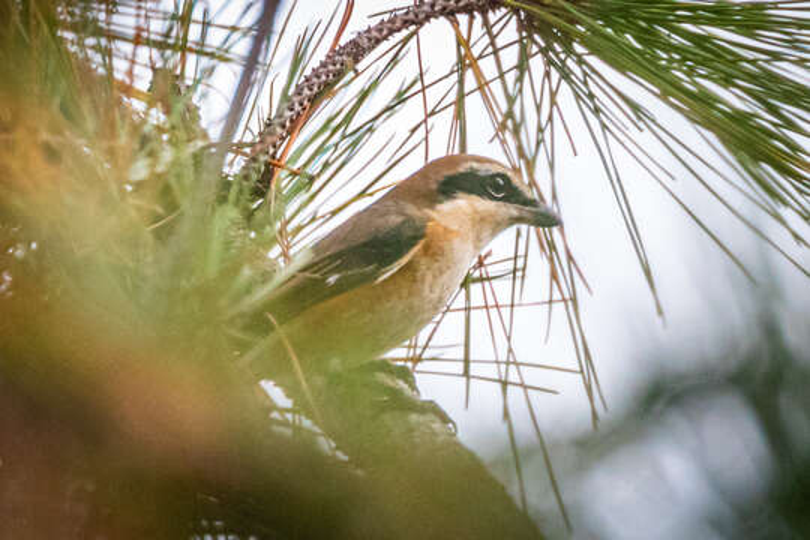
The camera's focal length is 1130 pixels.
(1) Say whether the bird at (x=393, y=266) is located less than 700 millimeters from the camera that shot this. True or false?
Solution: True
(2) Distance of point (x=165, y=150) from camera < 130 millimeters? True or false?
Solution: False
(3) Which of point (x=171, y=401) and point (x=384, y=270) is at the front, depth-wise?
Solution: point (x=171, y=401)
(4) Compute the depth of point (x=372, y=269) in camera coordinates. Report lengths in millimeters. A rough figure will do. Digits only.
Solution: 328
